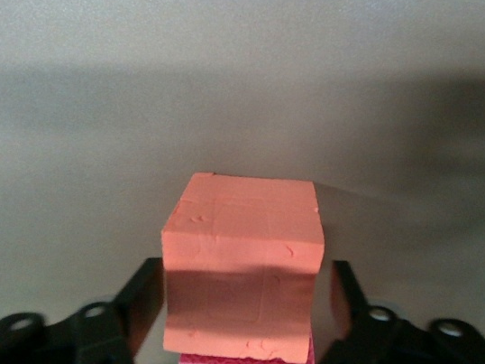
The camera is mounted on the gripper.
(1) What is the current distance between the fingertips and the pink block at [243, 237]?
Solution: The distance from the fingertips to the pink block at [243, 237] is 1.9 in.
